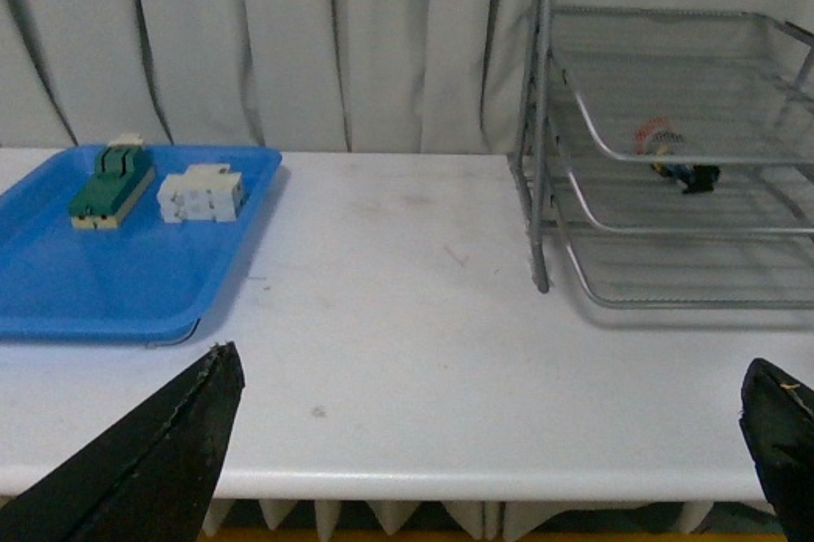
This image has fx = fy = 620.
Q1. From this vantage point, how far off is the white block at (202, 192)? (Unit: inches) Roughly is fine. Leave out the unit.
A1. 24

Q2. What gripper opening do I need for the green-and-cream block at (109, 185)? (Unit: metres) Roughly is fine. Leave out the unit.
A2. 0.05

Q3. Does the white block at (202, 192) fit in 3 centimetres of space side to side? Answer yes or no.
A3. no

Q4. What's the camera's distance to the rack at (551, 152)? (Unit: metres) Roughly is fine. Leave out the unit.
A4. 0.55

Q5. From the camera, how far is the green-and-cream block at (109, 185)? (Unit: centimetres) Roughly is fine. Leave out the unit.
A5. 63

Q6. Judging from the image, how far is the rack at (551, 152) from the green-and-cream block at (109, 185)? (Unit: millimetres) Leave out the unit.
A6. 443

